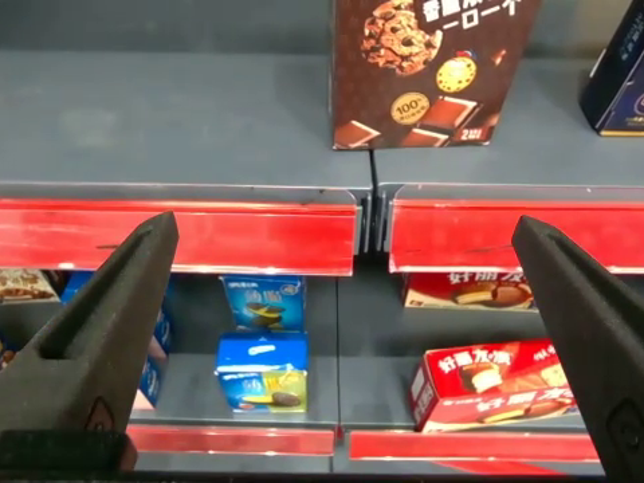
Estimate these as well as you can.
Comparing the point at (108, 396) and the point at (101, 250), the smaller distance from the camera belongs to the point at (108, 396).
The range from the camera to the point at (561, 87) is 30 centimetres.
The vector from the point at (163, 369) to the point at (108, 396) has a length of 58 centimetres.
